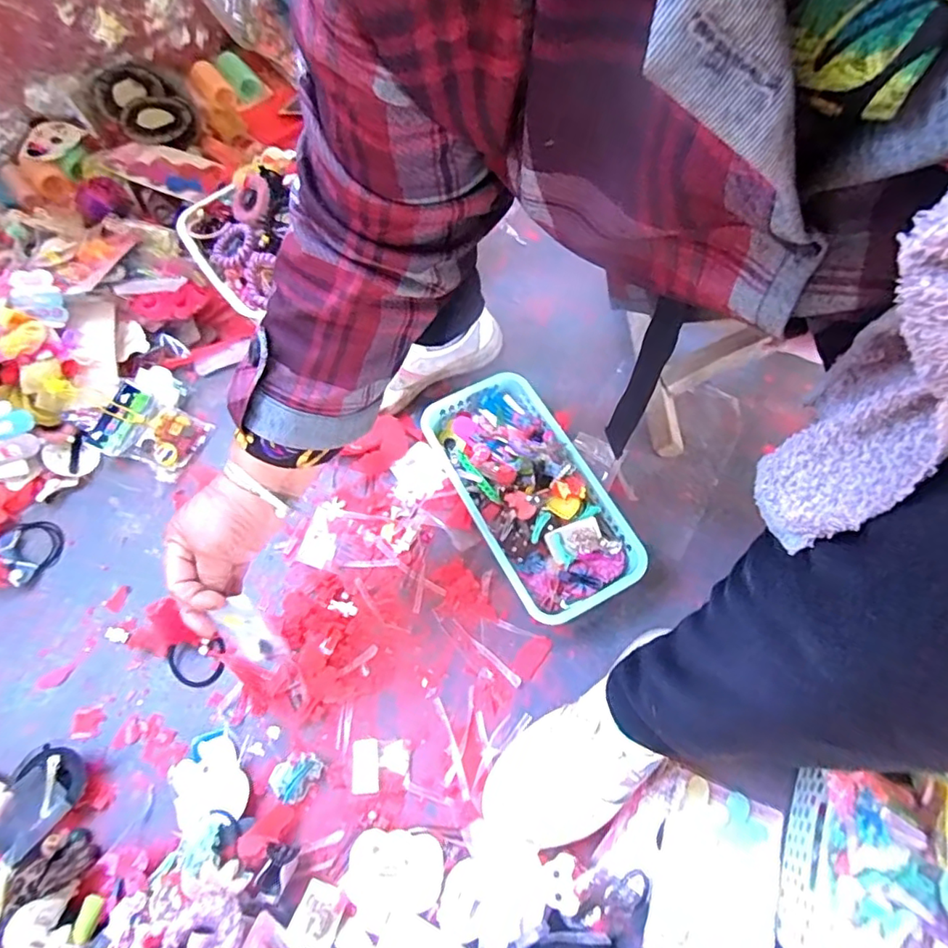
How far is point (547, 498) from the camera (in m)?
0.57
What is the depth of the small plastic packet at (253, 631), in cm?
44.4
